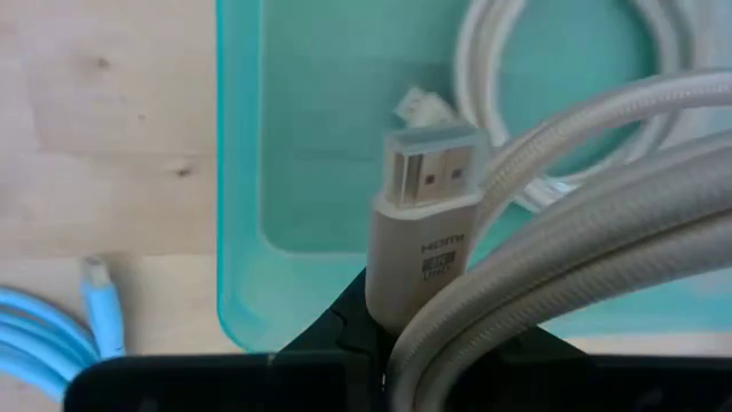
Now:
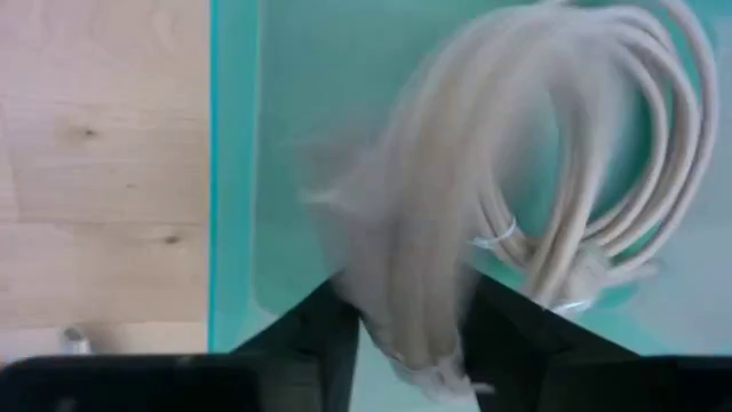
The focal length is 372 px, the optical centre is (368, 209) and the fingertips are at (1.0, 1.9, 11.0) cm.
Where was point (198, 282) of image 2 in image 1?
[207, 215]
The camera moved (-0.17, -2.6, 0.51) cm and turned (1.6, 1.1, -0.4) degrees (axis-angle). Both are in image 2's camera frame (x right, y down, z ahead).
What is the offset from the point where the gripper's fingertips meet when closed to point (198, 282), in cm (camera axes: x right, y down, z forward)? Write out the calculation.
In image 1: (207, 215)
Lens distortion: small
Corrected for the turn = (207, 215) rotated by (-1.6, -1.1, 0.4) degrees = (198, 224)
Shift in y = 224 - 282 = -58 px
Pixels from centre = 224 - 209 = 15 px
Depth = (focal length * move down - pixels from centre * move ahead) / shift = (372 * (-2.6) - 15 * 0.51) / (-58) = (-967.2 - 7.65) / (-58) = -974.85 / (-58) = 16.8 cm
Right of the camera = (x - centre x) * depth / focal length = (198 - 368) * 16.8 / 372 = -7.7 cm
Down from the camera = (y - centre y) * depth / focal length = (282 - 209) * 16.8 / 372 = 3.3 cm
From the fingertips = (right, down, depth) - fingertips = (-7.7, 3.3, 16.8) - (1.0, 1.9, 11.0) = (-8.7, 1.4, 5.8) cm
Would the fingertips close on that exact spot? no
